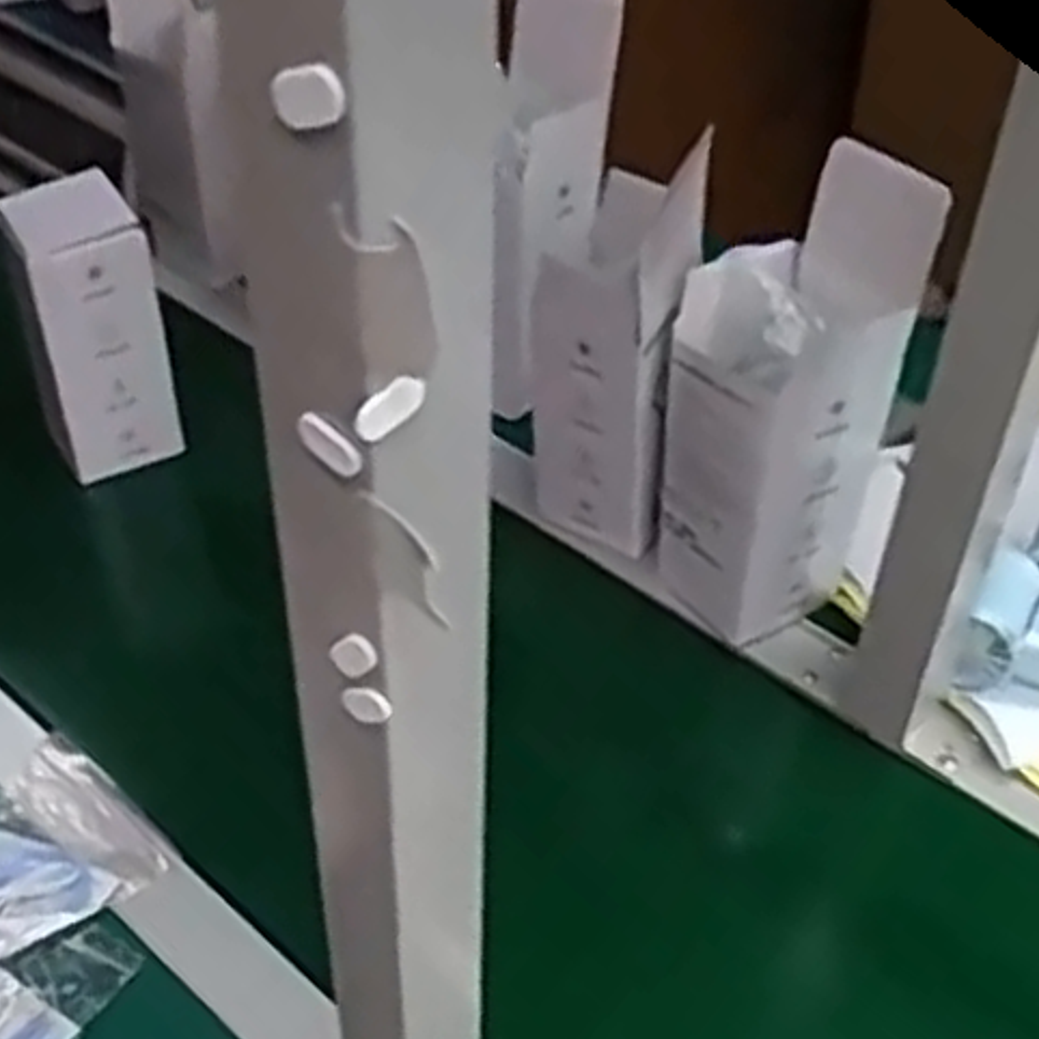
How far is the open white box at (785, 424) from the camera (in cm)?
73.3
